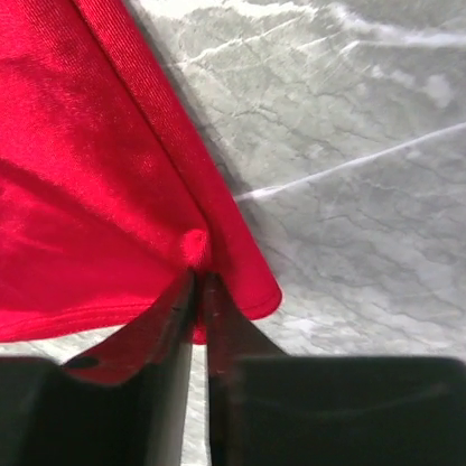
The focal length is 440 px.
(1) Along the tool's pointing axis, how far past the tip is the cloth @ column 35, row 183?
Solution: That'd be 2.8 centimeters.
(2) Left of the end effector or right of it, where's the cloth?
Solution: Left.
